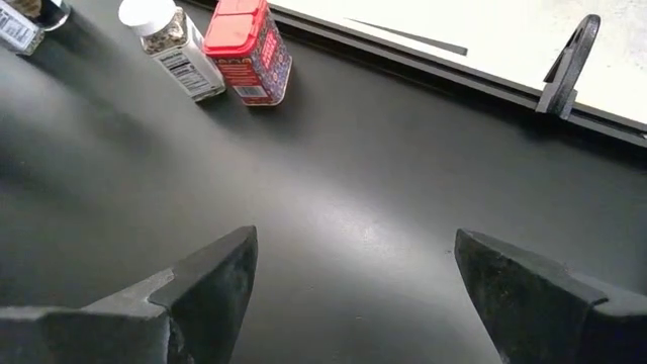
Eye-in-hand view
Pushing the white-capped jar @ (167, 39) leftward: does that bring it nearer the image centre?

no

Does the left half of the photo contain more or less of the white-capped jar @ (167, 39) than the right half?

more

